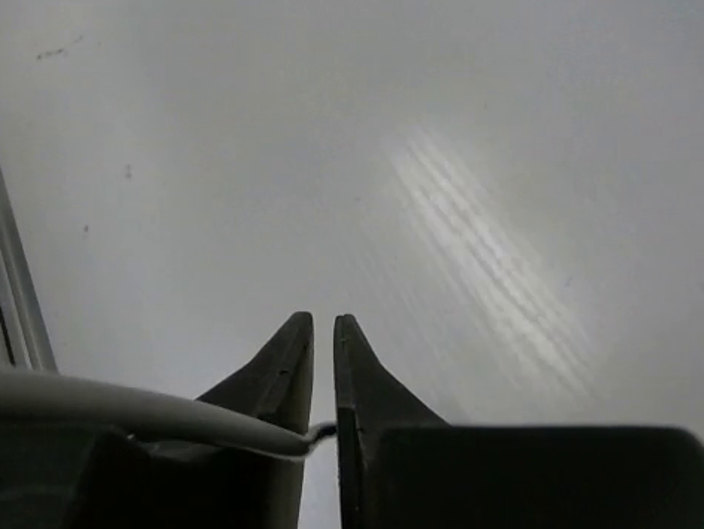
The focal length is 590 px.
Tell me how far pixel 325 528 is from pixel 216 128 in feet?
0.67

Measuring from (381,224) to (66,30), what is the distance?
275mm

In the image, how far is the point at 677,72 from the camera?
9.15 inches

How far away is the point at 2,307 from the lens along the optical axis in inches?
13.40

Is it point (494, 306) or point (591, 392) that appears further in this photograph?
point (494, 306)

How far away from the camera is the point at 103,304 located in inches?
12.18

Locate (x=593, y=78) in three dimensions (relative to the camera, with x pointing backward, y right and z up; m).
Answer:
(-0.244, 0.102, 0.078)

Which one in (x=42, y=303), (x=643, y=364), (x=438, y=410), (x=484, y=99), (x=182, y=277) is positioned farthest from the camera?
(x=42, y=303)

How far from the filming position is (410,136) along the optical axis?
269 millimetres

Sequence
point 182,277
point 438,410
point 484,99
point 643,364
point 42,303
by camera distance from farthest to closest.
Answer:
point 42,303
point 182,277
point 484,99
point 438,410
point 643,364

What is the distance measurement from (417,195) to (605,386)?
108 millimetres

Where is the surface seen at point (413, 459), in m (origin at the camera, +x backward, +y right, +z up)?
(-0.032, 0.003, -0.011)

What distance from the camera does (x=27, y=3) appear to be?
16.00 inches

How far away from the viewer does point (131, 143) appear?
33.3 centimetres

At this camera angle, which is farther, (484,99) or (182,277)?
(182,277)

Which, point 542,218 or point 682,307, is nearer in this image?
point 682,307

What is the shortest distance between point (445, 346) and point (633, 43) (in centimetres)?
14.9

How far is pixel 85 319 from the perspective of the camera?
311 mm

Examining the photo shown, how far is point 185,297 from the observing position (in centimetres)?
29.1

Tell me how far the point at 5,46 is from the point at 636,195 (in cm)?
41.7

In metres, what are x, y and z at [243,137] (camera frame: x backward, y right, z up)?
(-0.304, -0.057, 0.066)

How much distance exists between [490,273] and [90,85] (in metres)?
0.28

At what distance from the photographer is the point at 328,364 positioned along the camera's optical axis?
25.4 cm
